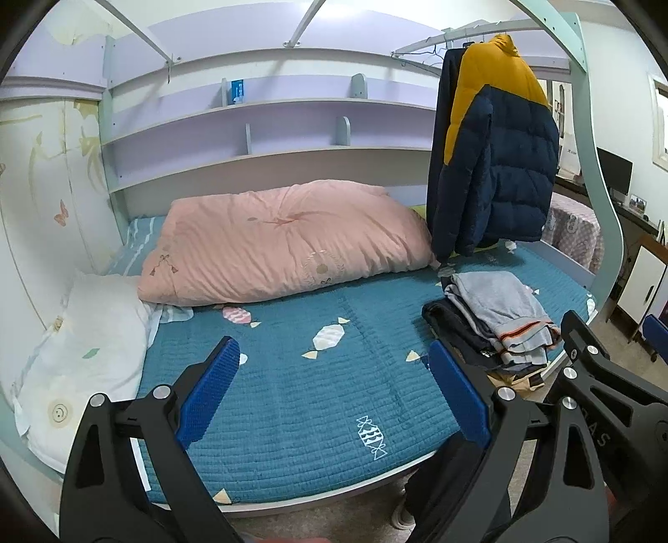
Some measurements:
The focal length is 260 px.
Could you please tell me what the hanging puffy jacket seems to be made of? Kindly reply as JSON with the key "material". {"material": "fabric"}
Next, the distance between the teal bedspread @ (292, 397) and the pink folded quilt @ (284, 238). About 50.3cm.
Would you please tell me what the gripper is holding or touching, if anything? The gripper does not appear to be holding anything.
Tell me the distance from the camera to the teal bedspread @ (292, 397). About 53.2cm.
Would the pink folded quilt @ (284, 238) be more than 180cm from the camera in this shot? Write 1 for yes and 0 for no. 0
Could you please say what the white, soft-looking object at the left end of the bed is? It is a pillow.
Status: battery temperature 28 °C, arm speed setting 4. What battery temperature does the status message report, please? 28 °C
